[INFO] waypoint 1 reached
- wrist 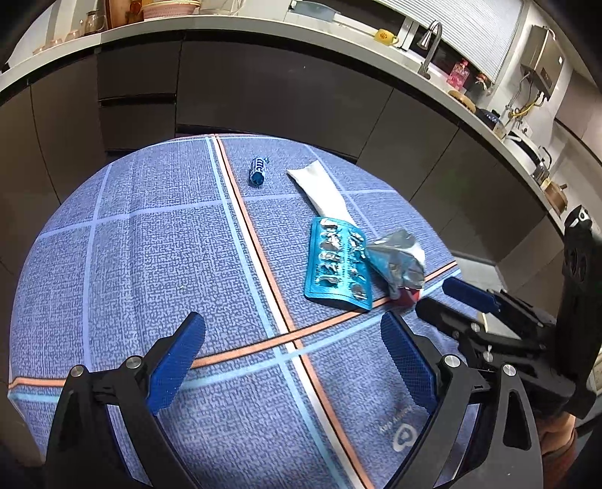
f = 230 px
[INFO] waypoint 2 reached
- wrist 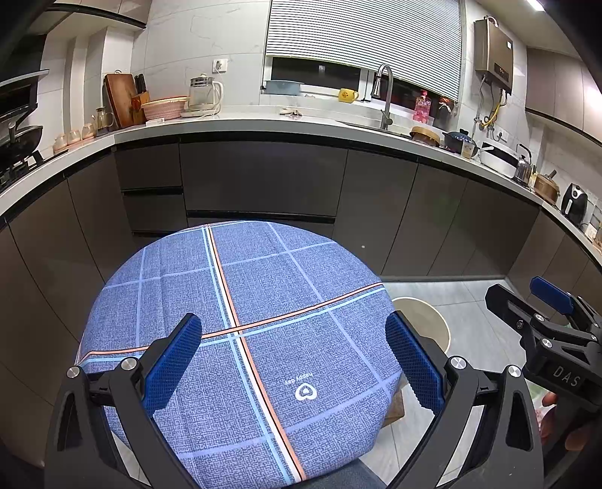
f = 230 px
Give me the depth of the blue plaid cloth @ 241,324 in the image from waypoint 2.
It's about 33.5 cm away.
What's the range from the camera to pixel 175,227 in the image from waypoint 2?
That's 99.7 cm.
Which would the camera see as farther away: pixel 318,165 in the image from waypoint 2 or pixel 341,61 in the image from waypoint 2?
Pixel 341,61 in the image from waypoint 2 is more distant.
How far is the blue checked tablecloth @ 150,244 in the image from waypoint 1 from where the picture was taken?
It's 17.8 cm away.
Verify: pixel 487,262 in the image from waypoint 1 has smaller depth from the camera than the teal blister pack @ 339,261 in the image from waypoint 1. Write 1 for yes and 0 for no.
0
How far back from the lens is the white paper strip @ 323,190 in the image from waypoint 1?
Roughly 27.5 cm from the viewpoint.
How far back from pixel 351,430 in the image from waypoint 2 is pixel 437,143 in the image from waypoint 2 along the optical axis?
Pixel 437,143 in the image from waypoint 2 is 82.9 cm farther back.
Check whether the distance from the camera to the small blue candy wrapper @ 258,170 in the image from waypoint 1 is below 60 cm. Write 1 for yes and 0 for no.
1
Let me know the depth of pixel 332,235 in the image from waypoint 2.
106.7 cm.
